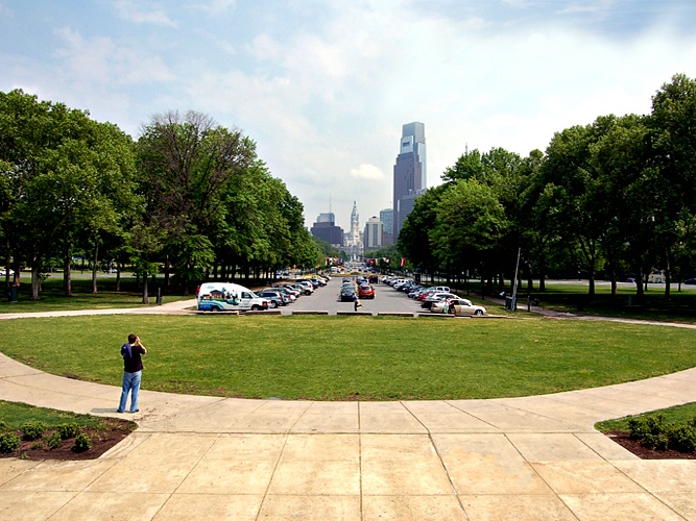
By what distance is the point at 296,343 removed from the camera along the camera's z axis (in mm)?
20961

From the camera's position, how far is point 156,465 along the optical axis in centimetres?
849

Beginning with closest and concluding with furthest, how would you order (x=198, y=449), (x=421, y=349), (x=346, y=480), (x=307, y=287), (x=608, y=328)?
(x=346, y=480) → (x=198, y=449) → (x=421, y=349) → (x=608, y=328) → (x=307, y=287)

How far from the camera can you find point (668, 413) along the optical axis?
443 inches

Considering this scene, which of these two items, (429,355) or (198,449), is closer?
(198,449)

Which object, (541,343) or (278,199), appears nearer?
(541,343)

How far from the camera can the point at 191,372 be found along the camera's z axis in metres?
15.4

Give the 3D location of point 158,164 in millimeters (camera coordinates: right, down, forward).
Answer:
(-18104, -9206, 49442)

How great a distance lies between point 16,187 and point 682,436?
44.7 metres

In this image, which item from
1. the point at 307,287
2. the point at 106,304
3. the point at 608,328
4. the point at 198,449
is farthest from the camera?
the point at 307,287

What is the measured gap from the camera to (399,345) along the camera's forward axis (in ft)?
67.7

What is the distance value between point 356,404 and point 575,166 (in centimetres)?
4391

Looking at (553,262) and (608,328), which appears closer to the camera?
(608,328)

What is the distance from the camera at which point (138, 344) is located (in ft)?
37.9

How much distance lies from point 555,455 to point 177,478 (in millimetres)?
6249

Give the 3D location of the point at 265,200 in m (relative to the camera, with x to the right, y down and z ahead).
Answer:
(-9.27, -6.75, 58.08)

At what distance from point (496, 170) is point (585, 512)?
68196mm

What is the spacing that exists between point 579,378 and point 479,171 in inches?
2414

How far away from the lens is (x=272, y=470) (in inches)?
323

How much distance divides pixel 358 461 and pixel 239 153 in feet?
148

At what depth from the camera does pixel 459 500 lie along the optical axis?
7137mm

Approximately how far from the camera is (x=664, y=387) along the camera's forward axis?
1388cm

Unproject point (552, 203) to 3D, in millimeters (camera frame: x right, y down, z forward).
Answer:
(18514, -5142, 46045)
